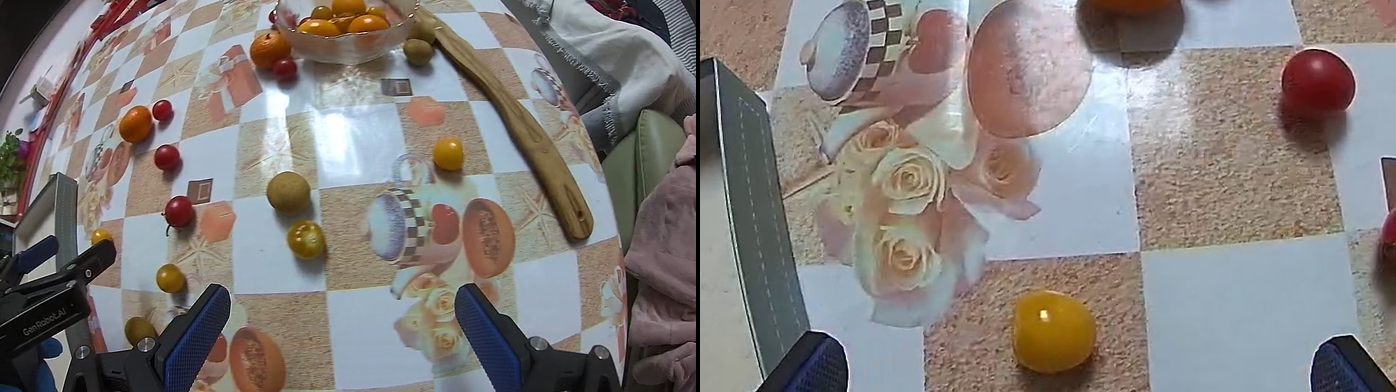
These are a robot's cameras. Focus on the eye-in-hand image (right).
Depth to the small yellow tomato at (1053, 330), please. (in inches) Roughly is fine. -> Approximately 5 inches.
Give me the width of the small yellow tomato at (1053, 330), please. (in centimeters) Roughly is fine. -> Approximately 2 centimeters.
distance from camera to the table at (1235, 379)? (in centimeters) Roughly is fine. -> Approximately 14 centimeters.
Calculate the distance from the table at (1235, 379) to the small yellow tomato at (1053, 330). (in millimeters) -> Approximately 53 millimeters.
